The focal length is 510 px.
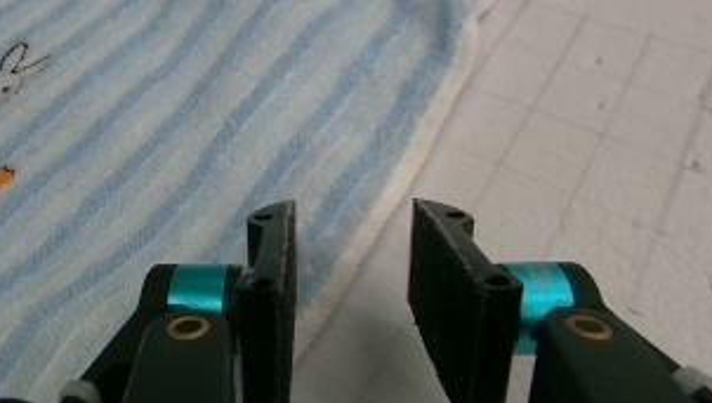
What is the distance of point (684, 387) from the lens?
66mm

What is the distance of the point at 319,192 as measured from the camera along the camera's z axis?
0.133 meters

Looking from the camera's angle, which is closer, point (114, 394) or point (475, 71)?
point (114, 394)

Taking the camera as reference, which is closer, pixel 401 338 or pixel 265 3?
pixel 401 338

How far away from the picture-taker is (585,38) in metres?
0.171

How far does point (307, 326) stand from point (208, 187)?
0.048m

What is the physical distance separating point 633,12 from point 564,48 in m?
0.030

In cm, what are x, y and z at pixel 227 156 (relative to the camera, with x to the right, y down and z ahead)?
(-3.6, -1.2, 13.9)

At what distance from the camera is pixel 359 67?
16.2cm

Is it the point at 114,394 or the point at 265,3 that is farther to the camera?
the point at 265,3

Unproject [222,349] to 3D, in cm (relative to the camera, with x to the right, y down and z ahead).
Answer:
(-1.6, 1.8, 6.0)

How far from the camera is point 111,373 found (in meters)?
0.063

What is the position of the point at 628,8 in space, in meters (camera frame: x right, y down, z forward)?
(0.088, -0.063, 0.180)

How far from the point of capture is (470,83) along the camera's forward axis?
0.158 meters

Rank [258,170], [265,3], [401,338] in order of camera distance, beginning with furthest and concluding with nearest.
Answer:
[265,3]
[258,170]
[401,338]

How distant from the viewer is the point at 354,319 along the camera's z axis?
11.4cm

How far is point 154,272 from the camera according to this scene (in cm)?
7.8

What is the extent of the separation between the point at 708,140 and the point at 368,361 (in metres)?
0.110

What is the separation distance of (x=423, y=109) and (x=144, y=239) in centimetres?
8.5

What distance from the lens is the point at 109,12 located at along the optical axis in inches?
7.01

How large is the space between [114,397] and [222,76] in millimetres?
116

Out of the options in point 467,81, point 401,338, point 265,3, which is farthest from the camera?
point 265,3
